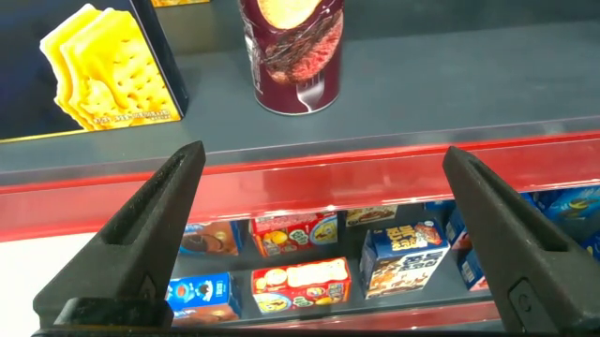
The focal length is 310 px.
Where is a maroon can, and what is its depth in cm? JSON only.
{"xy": [292, 27], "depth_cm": 16.9}
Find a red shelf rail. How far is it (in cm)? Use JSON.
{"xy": [392, 174], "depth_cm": 20.1}
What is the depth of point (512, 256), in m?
0.084
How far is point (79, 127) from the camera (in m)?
0.214
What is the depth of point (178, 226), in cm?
10.1
